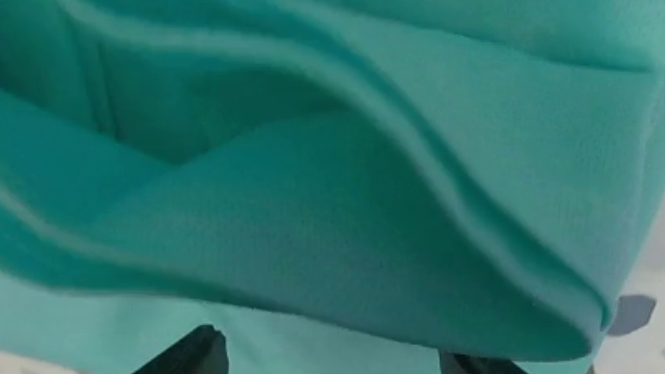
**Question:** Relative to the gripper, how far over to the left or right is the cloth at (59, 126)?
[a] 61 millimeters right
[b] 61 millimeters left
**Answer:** b

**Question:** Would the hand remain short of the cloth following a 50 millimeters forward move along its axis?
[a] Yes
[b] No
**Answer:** b

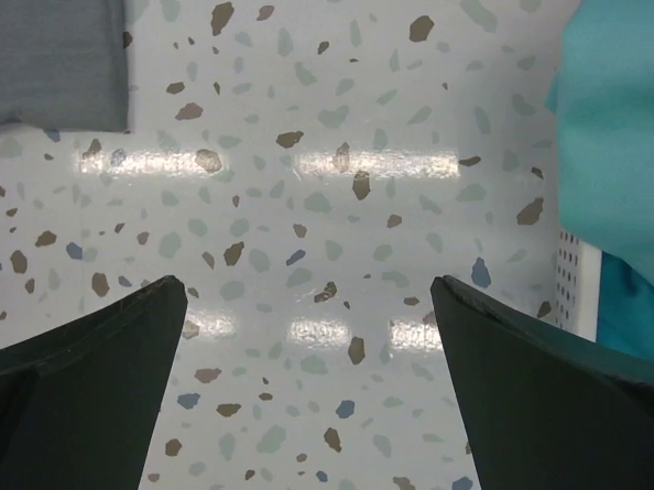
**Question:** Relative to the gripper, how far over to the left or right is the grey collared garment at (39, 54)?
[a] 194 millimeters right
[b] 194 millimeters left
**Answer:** b

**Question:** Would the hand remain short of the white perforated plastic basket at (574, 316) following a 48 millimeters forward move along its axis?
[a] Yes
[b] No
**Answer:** b

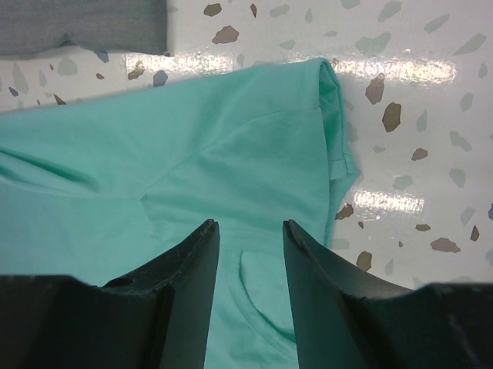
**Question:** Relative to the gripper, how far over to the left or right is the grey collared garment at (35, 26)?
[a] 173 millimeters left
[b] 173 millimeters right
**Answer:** a

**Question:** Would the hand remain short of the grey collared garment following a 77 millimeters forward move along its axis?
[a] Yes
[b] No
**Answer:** a

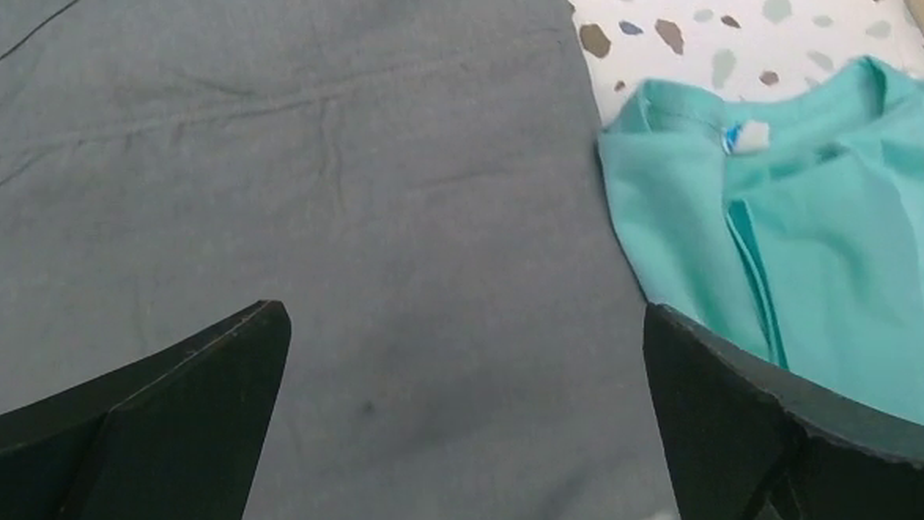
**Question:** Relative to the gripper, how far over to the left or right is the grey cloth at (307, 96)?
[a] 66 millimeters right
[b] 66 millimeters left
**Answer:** b

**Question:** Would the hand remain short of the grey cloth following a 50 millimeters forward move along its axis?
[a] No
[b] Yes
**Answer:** b

